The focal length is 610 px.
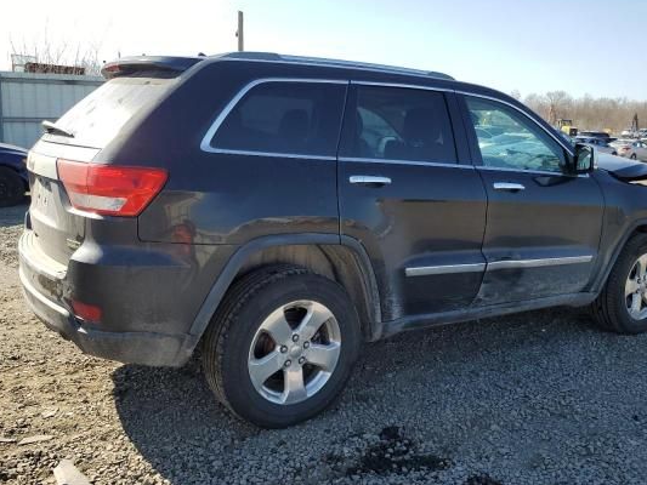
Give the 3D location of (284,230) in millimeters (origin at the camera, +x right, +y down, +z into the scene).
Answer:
(-194, -58, 3089)

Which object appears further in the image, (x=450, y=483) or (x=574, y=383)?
(x=574, y=383)

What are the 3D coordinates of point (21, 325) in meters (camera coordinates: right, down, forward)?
(-2.20, 0.60, 4.55)

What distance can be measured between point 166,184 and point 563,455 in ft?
7.74

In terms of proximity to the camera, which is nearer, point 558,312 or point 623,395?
point 623,395

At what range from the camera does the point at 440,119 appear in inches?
149

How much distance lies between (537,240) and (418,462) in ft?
5.99

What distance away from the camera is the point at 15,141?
15641 mm

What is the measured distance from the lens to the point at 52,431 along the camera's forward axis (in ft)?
10.4

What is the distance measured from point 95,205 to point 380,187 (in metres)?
1.46

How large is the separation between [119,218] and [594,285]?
347cm

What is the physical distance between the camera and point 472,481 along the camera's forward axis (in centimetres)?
284

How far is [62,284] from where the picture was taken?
9.63 feet

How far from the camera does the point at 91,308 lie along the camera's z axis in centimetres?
283

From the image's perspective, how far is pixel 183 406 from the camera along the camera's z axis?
11.4 feet

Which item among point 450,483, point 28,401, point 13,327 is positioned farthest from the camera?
point 13,327

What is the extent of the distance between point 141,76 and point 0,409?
6.32 feet

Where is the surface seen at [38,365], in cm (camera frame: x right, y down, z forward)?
(-178, 77, 391)

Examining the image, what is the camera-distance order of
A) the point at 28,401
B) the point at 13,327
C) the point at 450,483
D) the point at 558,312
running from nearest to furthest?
the point at 450,483 < the point at 28,401 < the point at 13,327 < the point at 558,312

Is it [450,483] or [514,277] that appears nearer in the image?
[450,483]

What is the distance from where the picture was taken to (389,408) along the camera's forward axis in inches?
139

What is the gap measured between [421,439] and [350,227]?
1175 millimetres

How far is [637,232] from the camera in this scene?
4854 millimetres
